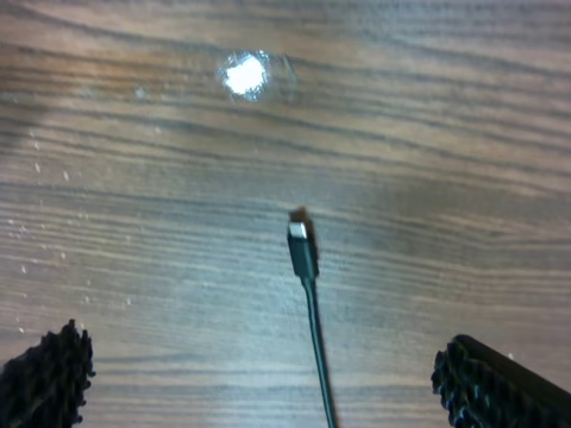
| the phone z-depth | No phone in view |
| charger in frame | Yes |
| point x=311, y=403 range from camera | 22 cm |
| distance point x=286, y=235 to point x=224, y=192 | 3 cm |
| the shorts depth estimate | Shorts not found |
